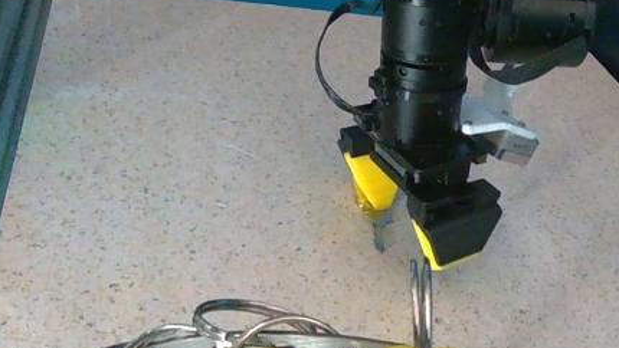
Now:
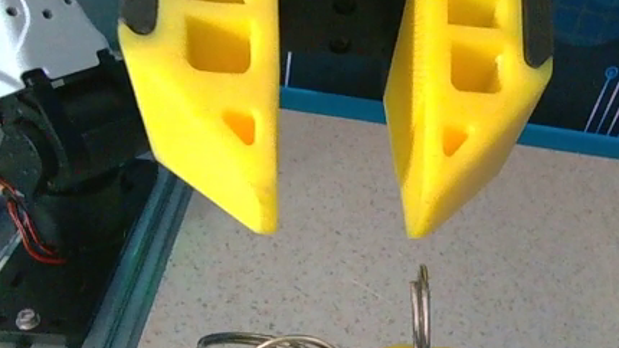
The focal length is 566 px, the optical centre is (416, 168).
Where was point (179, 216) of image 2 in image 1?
[24, 96]
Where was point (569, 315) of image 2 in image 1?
hidden
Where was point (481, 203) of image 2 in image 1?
[346, 69]
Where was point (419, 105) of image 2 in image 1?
moved
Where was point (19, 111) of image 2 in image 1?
moved
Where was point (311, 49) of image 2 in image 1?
moved
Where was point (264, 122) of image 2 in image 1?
moved
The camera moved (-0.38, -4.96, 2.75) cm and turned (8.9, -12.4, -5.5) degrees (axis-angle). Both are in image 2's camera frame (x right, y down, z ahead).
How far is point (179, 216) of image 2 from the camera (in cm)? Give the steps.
Same point in image 1: (24, 96)
Lens distortion: small
Without the rotation = (24, 96) rotated by (-8.9, 12.4, 5.5) degrees = (190, 160)
Parallax in y = 160 - 216 = -56 px
Pixels from centre = 160 - 168 = -8 px
Depth = (focal length · move down - pixels from centre · move ahead) / parallax = (566 · (-4.96) - (-8) · 2.75) / (-56) = (-2807.36 - (-22)) / (-56) = -2785.36 / (-56) = 49.7 cm
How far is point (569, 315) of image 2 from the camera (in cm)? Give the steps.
Same point in image 1: hidden, so can't triangulate
Depth by eye ≈ 50.3 cm
